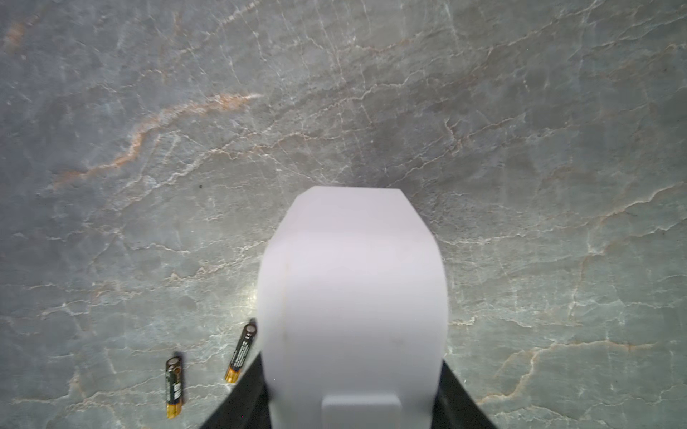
Q: Which of the spot at <344, 400> and the spot at <204, 46> is at the greater distance from the camera?
A: the spot at <204, 46>
Q: What's the camera depth reading for the spot at <516, 110>? (in cm) Round it. Write numbers in words.
A: sixteen centimetres
Q: Where along the depth axis is the spot at <64, 297>, counting from the camera? (in cm) Round it. Write numbers in words.
A: twenty centimetres
Q: I want to know how far the spot at <433, 148> is from the camera. (in cm) Round it. Write numbers in words.
A: sixteen centimetres
